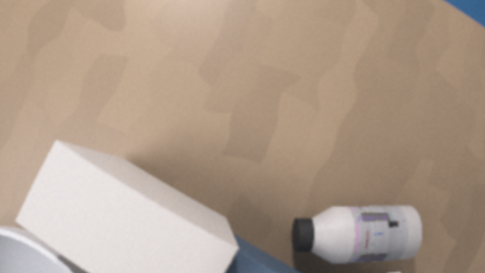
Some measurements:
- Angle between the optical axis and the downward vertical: 8 deg
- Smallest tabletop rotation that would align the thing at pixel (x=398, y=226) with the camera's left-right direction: 3 deg
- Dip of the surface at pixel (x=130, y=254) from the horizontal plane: 0 deg
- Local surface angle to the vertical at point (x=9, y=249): 41 deg
